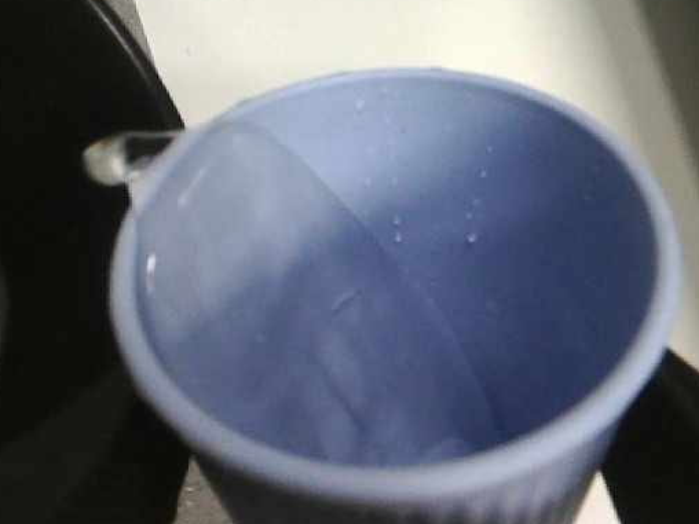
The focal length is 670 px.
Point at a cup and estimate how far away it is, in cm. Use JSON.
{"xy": [395, 281], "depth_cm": 15.7}
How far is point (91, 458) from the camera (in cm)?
7.3
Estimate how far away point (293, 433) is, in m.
0.146
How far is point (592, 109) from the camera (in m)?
0.353
